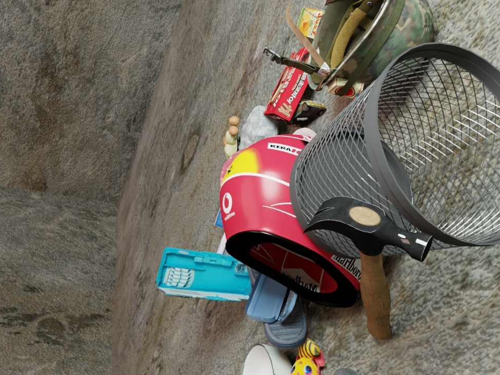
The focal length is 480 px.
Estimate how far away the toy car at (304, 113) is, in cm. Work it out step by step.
Opposite edges: (287, 123), (326, 108)
Real size ≈ 8.9 cm
Size in pixels = √((326 - 287)² + (123 - 108)²) = 42 px
Distance = focal length · real size / size in pixels = 480 · 8.9 / 42 = 101.7 cm
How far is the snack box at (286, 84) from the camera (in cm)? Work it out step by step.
Opposite edges: (304, 48), (271, 117)
Real size ≈ 16.8 cm
Size in pixels = √((304 - 271)² + (117 - 48)²) = 76 px
Distance = focal length · real size / size in pixels = 480 · 16.8 / 76 = 106.1 cm
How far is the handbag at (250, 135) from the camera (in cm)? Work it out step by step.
Opposite edges: (224, 151), (276, 125)
Real size ≈ 14.3 cm
Size in pixels = √((276 - 224)² + (151 - 125)²) = 58 px
Distance = focal length · real size / size in pixels = 480 · 14.3 / 58 = 118.3 cm
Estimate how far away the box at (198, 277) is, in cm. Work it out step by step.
Opposite edges: (157, 270), (250, 280)
Real size ≈ 21.0 cm
Size in pixels = √((250 - 157)² + (280 - 270)²) = 94 px
Distance = focal length · real size / size in pixels = 480 · 21.0 / 94 = 107.2 cm
